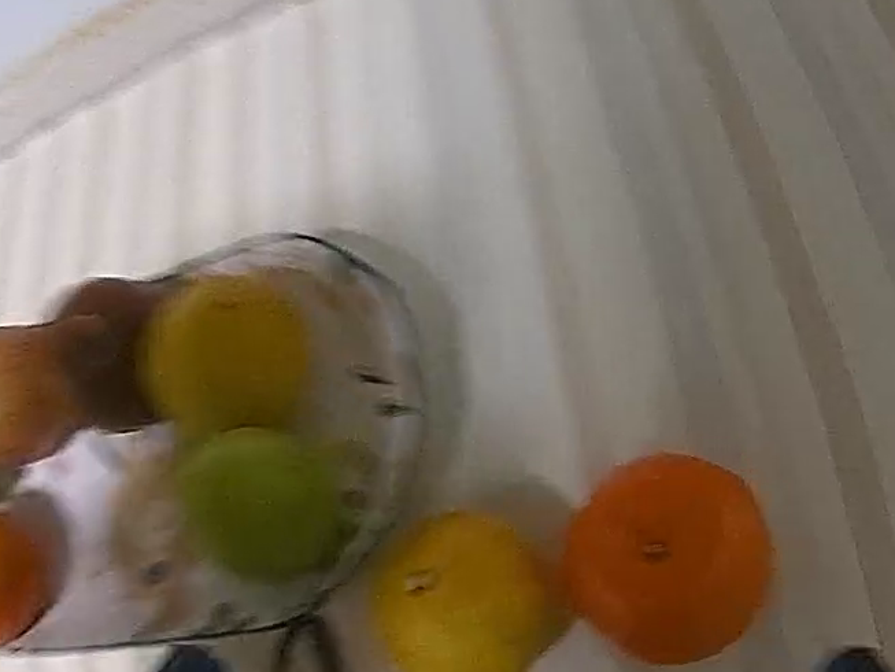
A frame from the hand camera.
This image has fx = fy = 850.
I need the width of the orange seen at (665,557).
Approx. 6.0 cm
